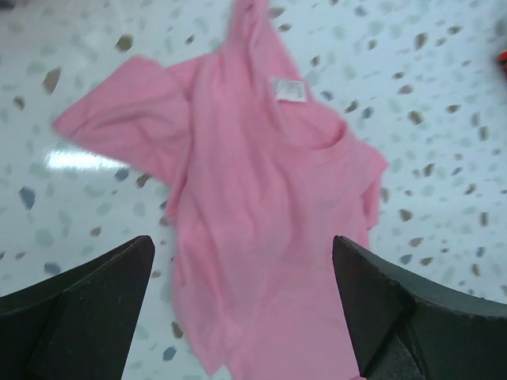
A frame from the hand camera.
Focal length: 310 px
1. How far does the TCP still need to travel forward to reach the level of the shirt at 261,183? A rough figure will do.
0.14 m
2. Which way is the shirt at 261,183 from the gripper, left or right?
right
